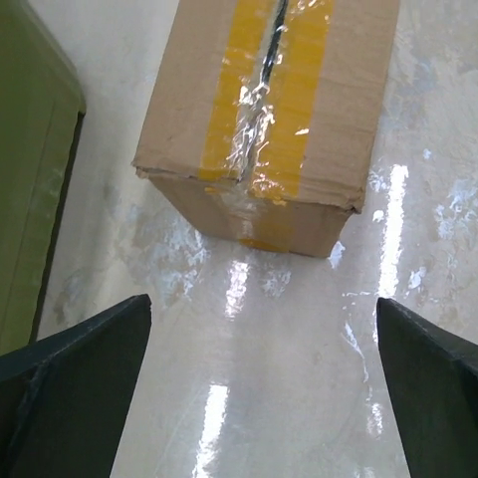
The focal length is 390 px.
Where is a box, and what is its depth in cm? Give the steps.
Location: (262, 121)
Endpoints: (153, 90), (375, 133)
Size in pixels = √((375 − 153)² + (133 − 90)²) = 226 px
Actual size ≈ 11.2 cm
Distance from the camera = focal length × actual size / size in pixels = 390 × 11.2 / 226 = 19.3 cm
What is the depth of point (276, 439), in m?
0.29
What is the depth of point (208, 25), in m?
0.20
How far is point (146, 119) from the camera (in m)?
0.19
